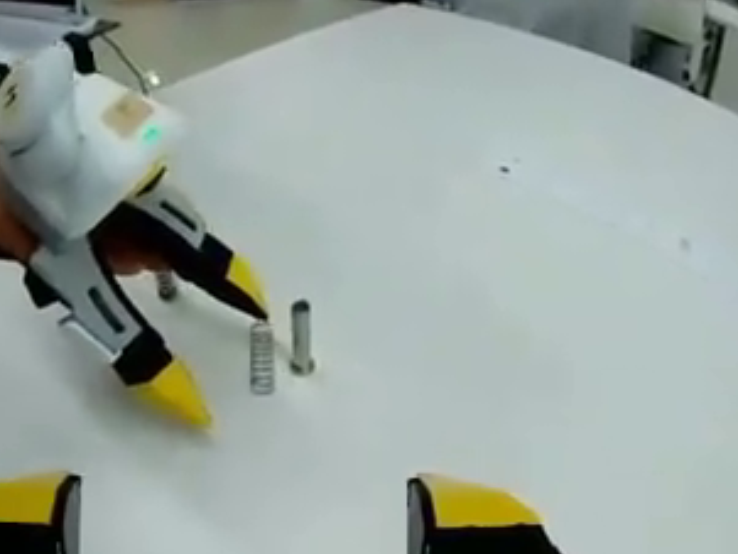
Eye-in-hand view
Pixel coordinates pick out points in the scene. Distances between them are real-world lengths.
The distance separating point x=395, y=523 and point x=633, y=42 is roughly 1278 mm.
The Euclidean distance from point x=489, y=192 to point x=351, y=371 measures 260 mm.
The camera depth at point x=592, y=182 is 543 mm.
Of point x=489, y=192 and point x=13, y=437, the one with the larger depth is point x=489, y=192.
Comparing point x=302, y=165 and point x=351, y=371, the more distant object is point x=302, y=165.
From point x=13, y=437 to point x=302, y=165 it is 379 mm.
Point x=395, y=523 and point x=633, y=42 differ in depth, and the closer of them is point x=395, y=523.
